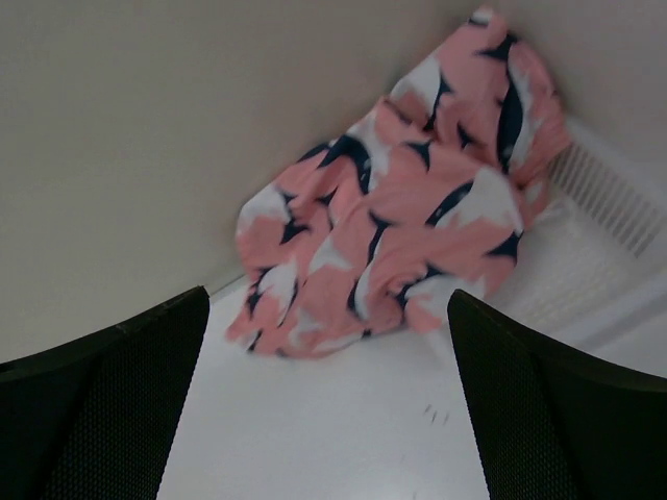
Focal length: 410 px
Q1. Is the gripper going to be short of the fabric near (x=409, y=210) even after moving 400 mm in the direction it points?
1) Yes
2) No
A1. 2)

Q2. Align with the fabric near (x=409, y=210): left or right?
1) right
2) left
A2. 1)

